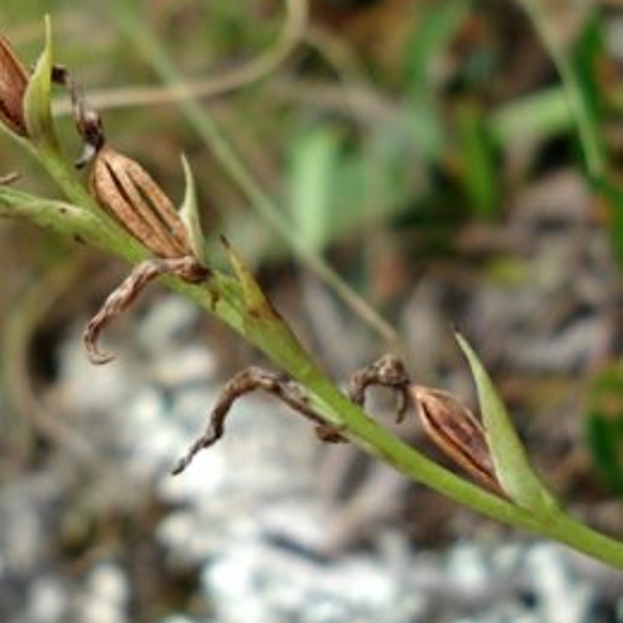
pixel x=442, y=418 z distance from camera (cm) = 17.3
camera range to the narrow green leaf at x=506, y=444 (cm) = 17.0
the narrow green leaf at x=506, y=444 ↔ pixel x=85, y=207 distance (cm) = 3.0
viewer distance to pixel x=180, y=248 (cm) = 16.9
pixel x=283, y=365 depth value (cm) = 17.0
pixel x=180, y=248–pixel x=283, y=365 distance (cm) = 1.0
